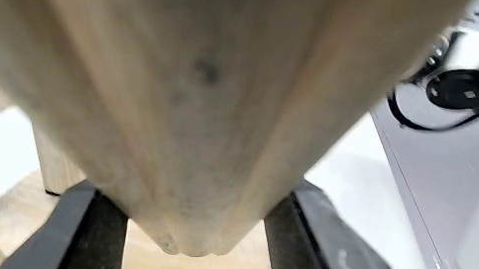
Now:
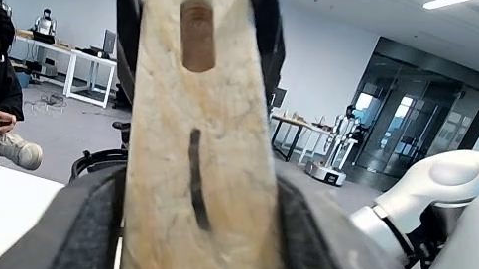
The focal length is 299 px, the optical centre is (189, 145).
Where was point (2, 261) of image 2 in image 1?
on the gripper
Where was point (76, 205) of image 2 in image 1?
on the gripper
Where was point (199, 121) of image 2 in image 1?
moved
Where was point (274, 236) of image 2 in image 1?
moved
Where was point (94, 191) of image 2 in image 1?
on the gripper
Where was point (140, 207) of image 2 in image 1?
moved
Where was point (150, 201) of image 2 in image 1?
moved
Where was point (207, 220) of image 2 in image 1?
moved
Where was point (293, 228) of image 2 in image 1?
on the gripper
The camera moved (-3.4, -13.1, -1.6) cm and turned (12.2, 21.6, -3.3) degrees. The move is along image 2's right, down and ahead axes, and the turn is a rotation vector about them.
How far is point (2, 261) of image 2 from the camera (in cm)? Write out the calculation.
Same point in image 1: it moves with the camera, so can't triangulate
Depth by eye: about 5.7 cm
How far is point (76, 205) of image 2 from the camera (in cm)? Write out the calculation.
Same point in image 1: it moves with the camera, so can't triangulate
Depth by eye: about 6.8 cm
